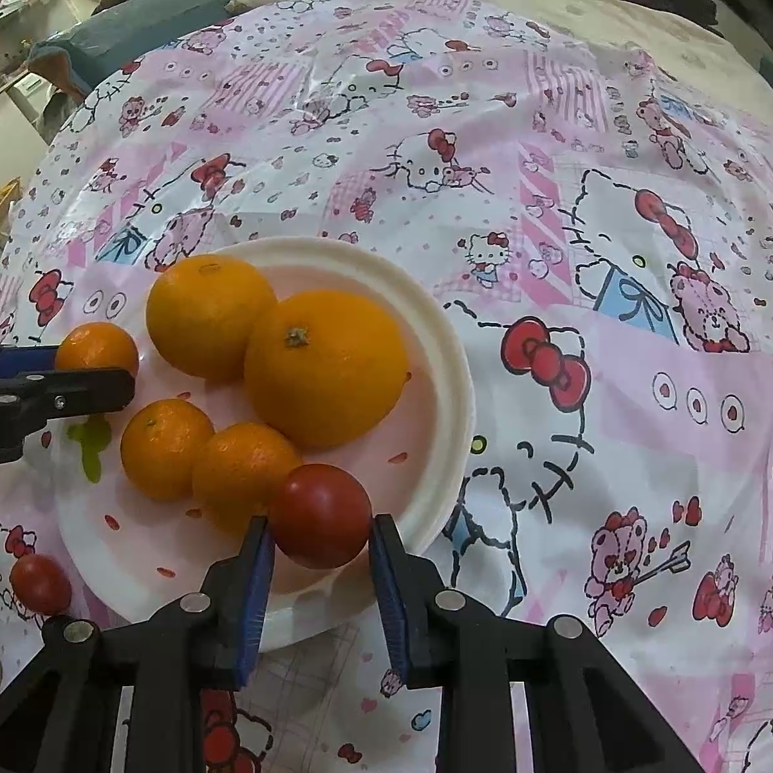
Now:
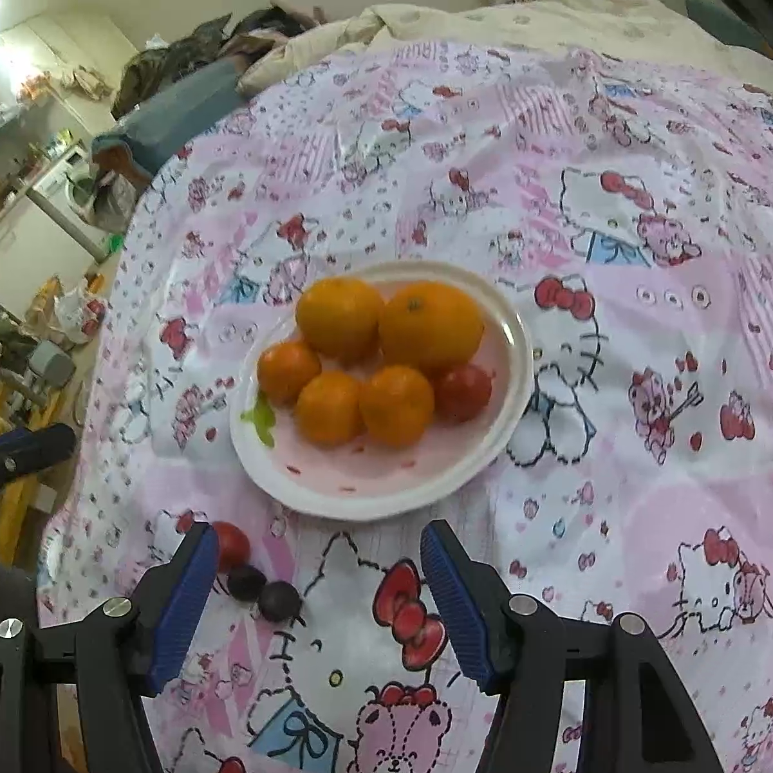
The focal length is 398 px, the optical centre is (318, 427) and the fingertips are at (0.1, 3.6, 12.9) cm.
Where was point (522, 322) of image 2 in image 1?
[472, 382]
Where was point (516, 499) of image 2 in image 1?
[375, 665]
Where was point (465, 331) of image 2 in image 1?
[364, 395]
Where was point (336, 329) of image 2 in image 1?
[191, 339]
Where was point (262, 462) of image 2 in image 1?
[75, 501]
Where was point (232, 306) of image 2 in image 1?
[108, 264]
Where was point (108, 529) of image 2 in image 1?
out of view
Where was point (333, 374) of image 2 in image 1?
[180, 402]
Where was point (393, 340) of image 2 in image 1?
[257, 384]
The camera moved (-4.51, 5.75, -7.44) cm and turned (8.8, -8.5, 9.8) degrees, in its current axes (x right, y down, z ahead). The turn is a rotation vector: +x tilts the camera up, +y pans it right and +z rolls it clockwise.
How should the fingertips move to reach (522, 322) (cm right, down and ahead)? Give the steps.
Same point in image 1: (472, 382)
Lens distortion: too large to triangulate
Depth ≈ 20.3 cm
Right of the camera ≈ 11.8 cm
Down from the camera ≈ -6.1 cm
Offset = (right, down, depth) - fingertips = (11.8, -6.1, 20.3) - (0.1, 3.6, 12.9) = (11.7, -9.7, 7.4) cm
Between the fingers? no
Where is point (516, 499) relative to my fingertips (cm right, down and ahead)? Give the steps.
Same point in image 1: (375, 665)
Lens distortion: too large to triangulate
Depth ≈ 17.4 cm
Right of the camera ≈ 9.6 cm
Down from the camera ≈ 3.5 cm
Offset = (right, down, depth) - fingertips = (9.6, 3.5, 17.4) - (0.1, 3.6, 12.9) = (9.5, -0.1, 4.5) cm
Between the fingers? no
